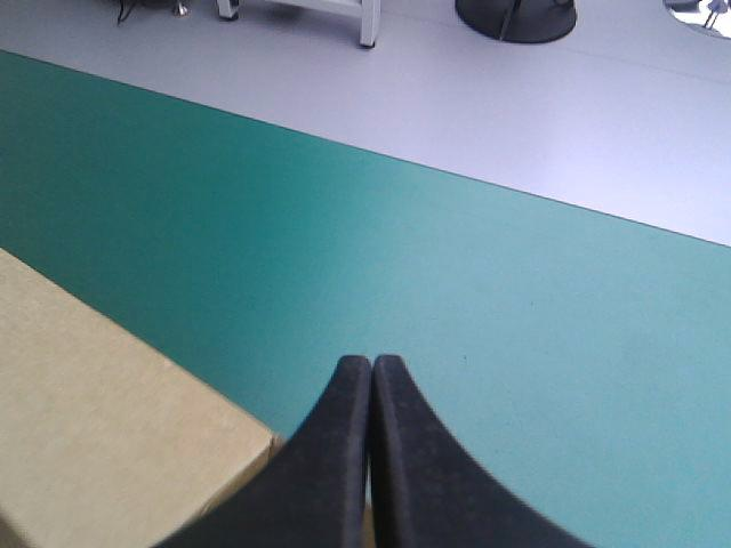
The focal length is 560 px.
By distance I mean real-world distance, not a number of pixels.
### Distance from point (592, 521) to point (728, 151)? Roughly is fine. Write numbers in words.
Fifty-eight centimetres

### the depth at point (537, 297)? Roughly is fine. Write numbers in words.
Fifty-three centimetres

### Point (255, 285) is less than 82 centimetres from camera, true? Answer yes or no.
Yes

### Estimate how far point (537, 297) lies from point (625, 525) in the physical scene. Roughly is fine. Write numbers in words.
Twenty centimetres

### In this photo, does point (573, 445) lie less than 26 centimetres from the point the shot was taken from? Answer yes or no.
No

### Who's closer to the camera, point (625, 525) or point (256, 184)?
Point (625, 525)

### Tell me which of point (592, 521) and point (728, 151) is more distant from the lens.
Point (728, 151)

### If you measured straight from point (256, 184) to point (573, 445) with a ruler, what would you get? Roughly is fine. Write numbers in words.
Thirty-nine centimetres

